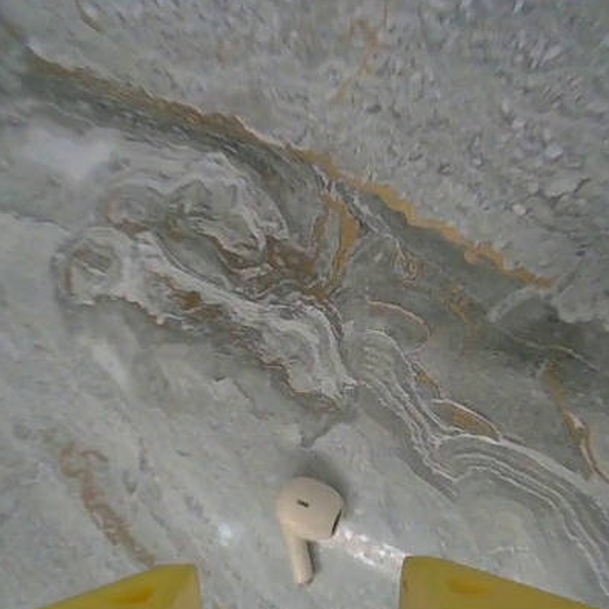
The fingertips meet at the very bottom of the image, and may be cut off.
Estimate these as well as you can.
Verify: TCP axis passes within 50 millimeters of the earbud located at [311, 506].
Yes
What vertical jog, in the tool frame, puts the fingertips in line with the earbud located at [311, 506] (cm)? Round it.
down by 3
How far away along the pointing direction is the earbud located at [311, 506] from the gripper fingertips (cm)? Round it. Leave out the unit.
5
